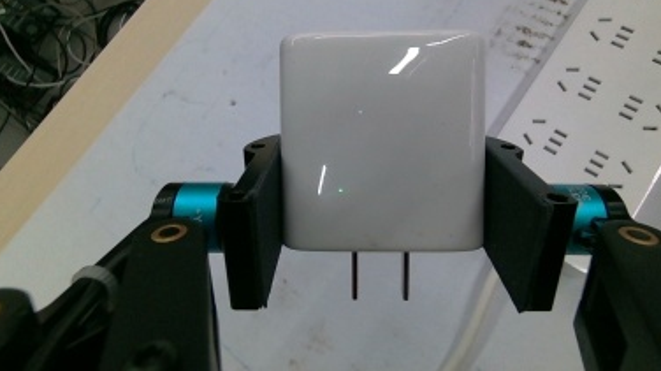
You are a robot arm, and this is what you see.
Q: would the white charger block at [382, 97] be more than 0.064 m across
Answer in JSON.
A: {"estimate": false}
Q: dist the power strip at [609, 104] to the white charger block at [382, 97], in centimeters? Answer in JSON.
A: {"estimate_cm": 22.0}
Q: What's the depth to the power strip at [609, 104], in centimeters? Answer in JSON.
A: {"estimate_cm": 23.1}
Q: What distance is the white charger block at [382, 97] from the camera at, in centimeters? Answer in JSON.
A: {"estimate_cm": 7.6}
